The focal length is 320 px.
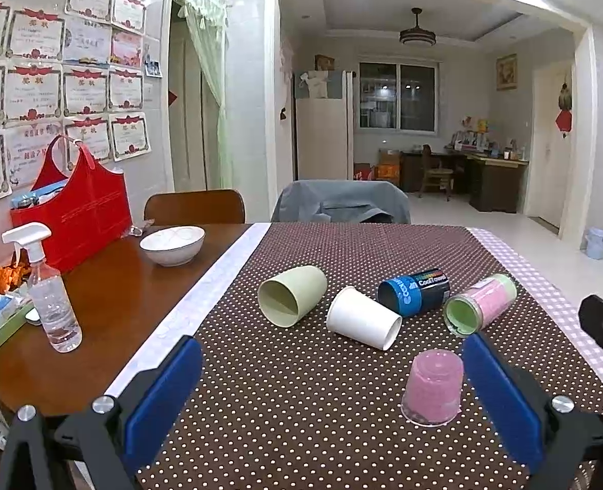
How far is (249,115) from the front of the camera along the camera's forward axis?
2.370 meters

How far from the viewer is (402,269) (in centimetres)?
64.3

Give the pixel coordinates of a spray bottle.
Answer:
(49, 297)

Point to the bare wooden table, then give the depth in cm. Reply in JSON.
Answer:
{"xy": [103, 315], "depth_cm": 51.0}

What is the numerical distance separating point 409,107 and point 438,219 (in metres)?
2.358

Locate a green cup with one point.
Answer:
(290, 295)

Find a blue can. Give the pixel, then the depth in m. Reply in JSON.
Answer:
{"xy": [414, 291], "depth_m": 0.451}

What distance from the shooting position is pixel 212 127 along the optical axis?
2337mm

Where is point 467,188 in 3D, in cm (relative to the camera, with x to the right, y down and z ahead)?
(244.7, -85.0, 419.8)

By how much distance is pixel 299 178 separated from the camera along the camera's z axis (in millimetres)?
4099

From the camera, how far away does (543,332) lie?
1.254 feet

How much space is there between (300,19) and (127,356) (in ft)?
14.169

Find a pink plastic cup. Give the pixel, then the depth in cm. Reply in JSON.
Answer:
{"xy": [433, 388], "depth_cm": 26.5}

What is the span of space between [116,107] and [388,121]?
14.838 ft

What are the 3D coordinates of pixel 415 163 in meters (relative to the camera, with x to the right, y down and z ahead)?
(1.724, -1.257, 4.514)

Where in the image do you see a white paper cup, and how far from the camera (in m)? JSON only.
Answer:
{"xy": [363, 326], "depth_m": 0.400}

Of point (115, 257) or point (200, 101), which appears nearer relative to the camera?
point (115, 257)

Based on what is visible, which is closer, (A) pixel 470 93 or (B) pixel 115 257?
(B) pixel 115 257

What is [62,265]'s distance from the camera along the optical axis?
0.676m

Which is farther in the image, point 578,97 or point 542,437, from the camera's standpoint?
point 578,97

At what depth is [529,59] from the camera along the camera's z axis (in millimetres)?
2794

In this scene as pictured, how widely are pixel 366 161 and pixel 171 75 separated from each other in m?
3.623

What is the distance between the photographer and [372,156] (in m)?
5.007
